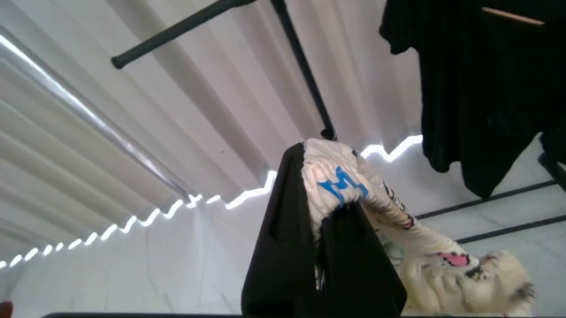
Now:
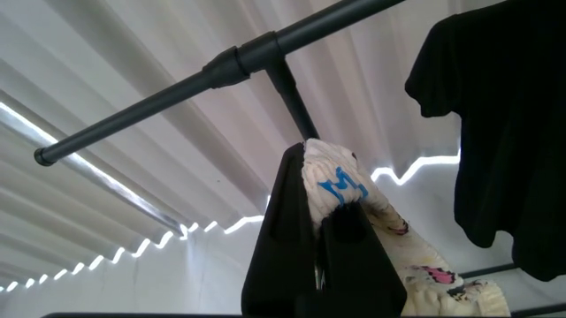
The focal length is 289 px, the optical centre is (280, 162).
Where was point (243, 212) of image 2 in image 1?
[244, 186]
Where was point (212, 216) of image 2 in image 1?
[215, 190]
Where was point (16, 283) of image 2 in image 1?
[36, 250]
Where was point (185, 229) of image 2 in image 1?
[192, 197]
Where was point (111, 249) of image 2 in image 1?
[124, 217]
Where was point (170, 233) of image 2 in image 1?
[178, 202]
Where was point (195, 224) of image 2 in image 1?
[200, 196]
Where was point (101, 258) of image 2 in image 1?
[114, 227]
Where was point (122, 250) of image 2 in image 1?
[134, 219]
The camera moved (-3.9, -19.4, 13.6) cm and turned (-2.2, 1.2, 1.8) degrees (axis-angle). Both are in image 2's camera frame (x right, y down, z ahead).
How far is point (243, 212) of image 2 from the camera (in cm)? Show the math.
In image 1: (244, 186)
Lens distortion: small
Corrected for the turn = (244, 186) rotated by (2.2, -1.2, -1.8) degrees = (239, 176)
Disparity in y = 176 - 212 = -36 px
Pixels from centre = 176 - 162 = 14 px
Depth = (focal length * move down - pixels from centre * move ahead) / disparity = (289 * (-19.4) - 14 * 13.6) / (-36) = (-5606.6 - 190.4) / (-36) = -5797 / (-36) = 161.0 cm
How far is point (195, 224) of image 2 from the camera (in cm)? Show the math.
In image 1: (200, 196)
Lens distortion: small
Corrected for the turn = (200, 196) rotated by (2.2, -1.2, -1.8) degrees = (195, 188)
Disparity in y = 188 - 224 = -36 px
Pixels from centre = 188 - 162 = 26 px
Depth = (focal length * move down - pixels from centre * move ahead) / disparity = (289 * (-19.4) - 26 * 13.6) / (-36) = (-5606.6 - 353.6) / (-36) = -5960.2 / (-36) = 165.6 cm
